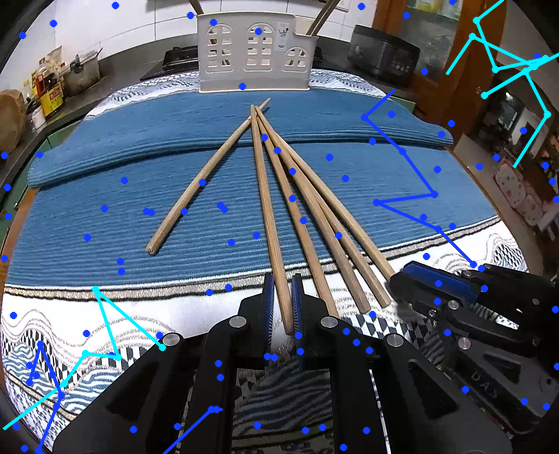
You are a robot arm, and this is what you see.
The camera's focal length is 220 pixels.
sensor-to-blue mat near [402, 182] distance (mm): 206
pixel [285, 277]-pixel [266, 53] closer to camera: pixel [285, 277]
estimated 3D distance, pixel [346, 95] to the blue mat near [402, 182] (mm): 242
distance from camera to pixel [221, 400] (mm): 43
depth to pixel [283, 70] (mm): 284
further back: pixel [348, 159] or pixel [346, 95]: pixel [346, 95]
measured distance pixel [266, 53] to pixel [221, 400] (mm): 376
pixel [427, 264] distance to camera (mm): 146
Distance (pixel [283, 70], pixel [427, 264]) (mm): 336
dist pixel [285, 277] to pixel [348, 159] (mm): 150
